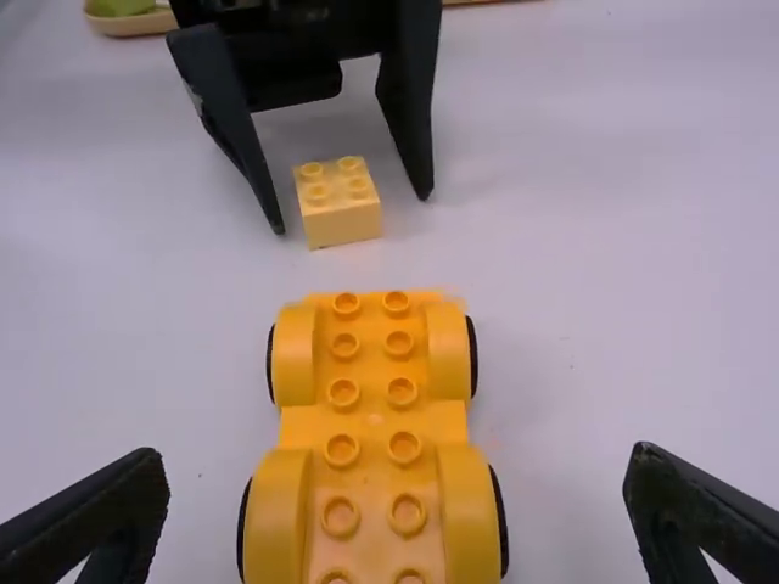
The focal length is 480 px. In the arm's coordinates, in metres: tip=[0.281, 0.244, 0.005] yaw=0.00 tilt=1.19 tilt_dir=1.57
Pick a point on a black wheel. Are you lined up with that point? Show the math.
Black wheel: pixel (496, 486)
Spot straight below the gripper: (395, 509)
Gap right in the image: about 0.024 m
Gap up in the image: about 0.005 m
Image right, in the arm's axes = (cos(yaw), sin(yaw)) = (cos(0.00), sin(0.00)) = (1.000, 0.000)
Image up, in the arm's axes = (-sin(yaw), cos(yaw)) = (0.000, 1.000)
Move = gap right * image right + gap up * image up = 0.024 * (1.000, 0.000) + 0.005 * (0.000, 1.000) = (0.024, 0.005) m
Target = tip + move = (0.281, 0.244) + (0.024, 0.005) = (0.305, 0.249) m
Distance to move = sqrt(0.024^2 + 0.005^2) = 0.025 m
Lined up (within 0.02 m)? 0.025 >= 0.02, so no
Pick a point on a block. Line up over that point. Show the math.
Block: pixel (338, 201)
Spot straight below the gripper: (395, 509)
Gap right in the image: about -0.021 m
Gap up in the image: about 0.119 m
Image right, in the arm's axes = (cos(yaw), sin(yaw)) = (cos(0.00), sin(0.00)) = (1.000, 0.000)
Image up, in the arm's axes = (-sin(yaw), cos(yaw)) = (0.000, 1.000)
Move = gap right * image right + gap up * image up = -0.021 * (1.000, 0.000) + 0.119 * (0.000, 1.000) = (-0.021, 0.119) m
Target = tip + move = (0.281, 0.244) + (-0.021, 0.119) = (0.260, 0.363) m
Distance to move = sqrt((-0.021)^2 + 0.119^2) = 0.121 m
Lined up already (within 0.02 m)? 0.121 >= 0.02, so no
